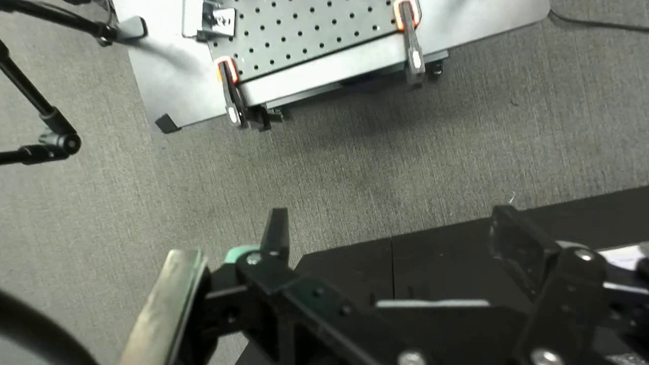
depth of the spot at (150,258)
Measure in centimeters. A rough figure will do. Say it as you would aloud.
One hundred sixty-one centimetres

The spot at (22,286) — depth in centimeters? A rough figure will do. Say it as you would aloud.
One hundred seventy-nine centimetres

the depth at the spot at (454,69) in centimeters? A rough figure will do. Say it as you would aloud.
One hundred twenty-three centimetres

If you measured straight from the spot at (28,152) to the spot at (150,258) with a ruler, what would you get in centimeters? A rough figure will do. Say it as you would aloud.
One hundred twenty-four centimetres

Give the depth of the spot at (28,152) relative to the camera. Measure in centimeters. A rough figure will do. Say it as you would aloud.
Forty-eight centimetres

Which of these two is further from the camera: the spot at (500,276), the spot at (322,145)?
The spot at (322,145)

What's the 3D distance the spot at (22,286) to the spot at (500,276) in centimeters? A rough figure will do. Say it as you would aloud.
Two hundred ten centimetres

